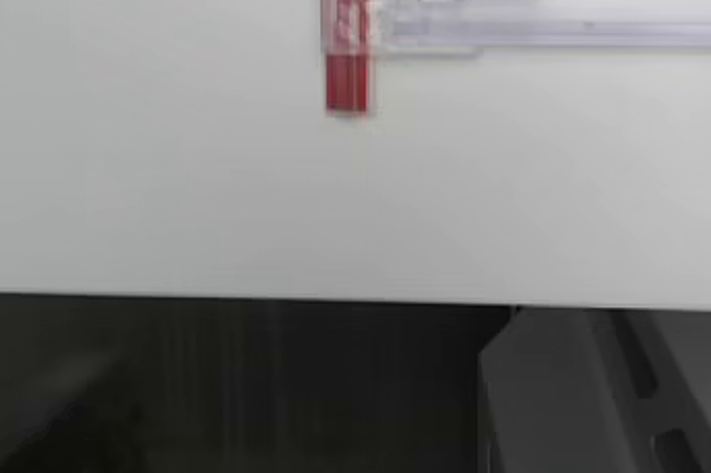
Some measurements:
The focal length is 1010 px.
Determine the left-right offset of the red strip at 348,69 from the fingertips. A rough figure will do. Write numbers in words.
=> Three centimetres left
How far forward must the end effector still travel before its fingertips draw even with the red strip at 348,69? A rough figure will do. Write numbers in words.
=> Thirteen centimetres
